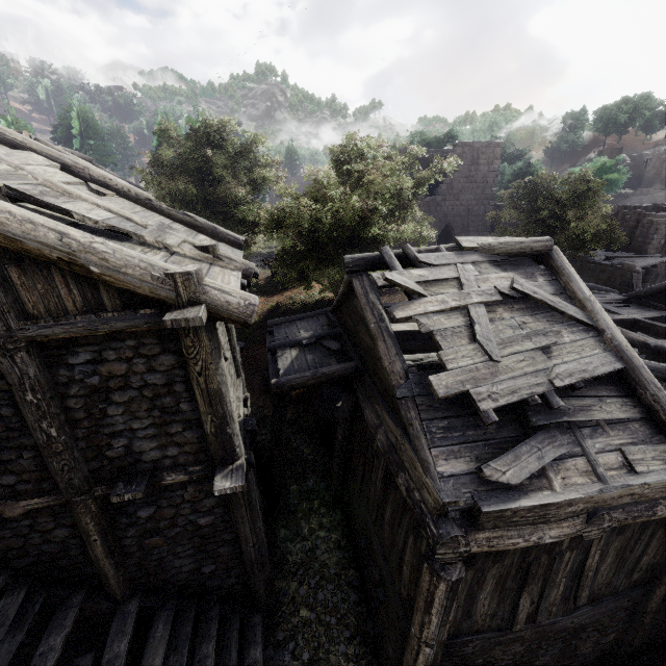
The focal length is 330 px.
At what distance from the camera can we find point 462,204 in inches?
1054

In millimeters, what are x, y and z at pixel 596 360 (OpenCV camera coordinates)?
(5100, 533, 6438)

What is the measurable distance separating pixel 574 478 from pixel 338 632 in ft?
20.9

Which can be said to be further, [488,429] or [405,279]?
[405,279]

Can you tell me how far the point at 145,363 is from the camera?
16.8 feet

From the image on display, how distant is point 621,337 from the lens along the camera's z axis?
6770mm

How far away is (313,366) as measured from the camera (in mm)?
9398

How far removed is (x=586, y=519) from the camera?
5.23 meters

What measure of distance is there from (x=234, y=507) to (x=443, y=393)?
4417 mm

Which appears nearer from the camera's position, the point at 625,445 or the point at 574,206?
the point at 625,445

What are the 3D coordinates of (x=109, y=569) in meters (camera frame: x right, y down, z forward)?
(-4.10, 4.35, 6.12)

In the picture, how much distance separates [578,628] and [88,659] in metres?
8.96

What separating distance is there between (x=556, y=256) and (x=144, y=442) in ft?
31.4

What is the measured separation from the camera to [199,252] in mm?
6742

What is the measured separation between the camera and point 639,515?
5.38 m

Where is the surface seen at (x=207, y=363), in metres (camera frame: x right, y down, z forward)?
(-1.94, 0.48, 5.16)

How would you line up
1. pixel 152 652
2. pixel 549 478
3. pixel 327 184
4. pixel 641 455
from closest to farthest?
1. pixel 549 478
2. pixel 641 455
3. pixel 152 652
4. pixel 327 184

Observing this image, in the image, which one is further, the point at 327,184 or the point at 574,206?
the point at 574,206

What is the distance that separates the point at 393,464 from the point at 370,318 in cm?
288

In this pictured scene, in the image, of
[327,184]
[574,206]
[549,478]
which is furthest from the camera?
[574,206]

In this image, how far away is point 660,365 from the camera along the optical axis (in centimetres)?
831

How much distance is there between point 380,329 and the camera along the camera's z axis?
22.4 feet

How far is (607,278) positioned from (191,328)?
23943mm
